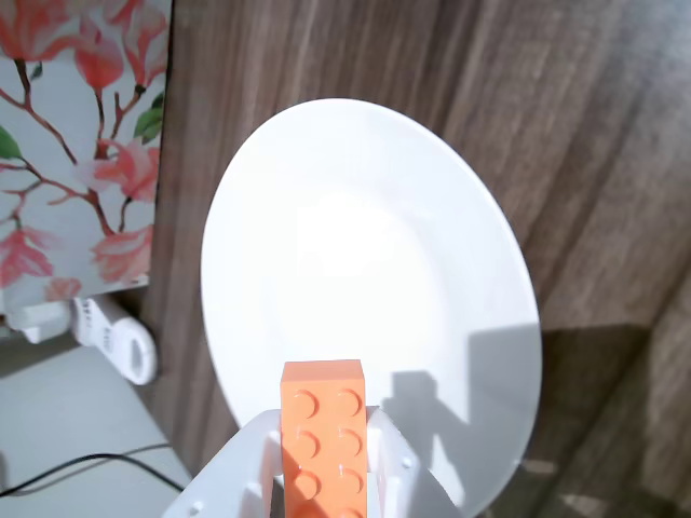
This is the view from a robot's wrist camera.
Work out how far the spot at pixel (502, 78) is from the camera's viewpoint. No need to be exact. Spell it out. twelve centimetres
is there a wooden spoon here no
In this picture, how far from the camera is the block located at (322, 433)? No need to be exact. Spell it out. nine centimetres
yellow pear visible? no
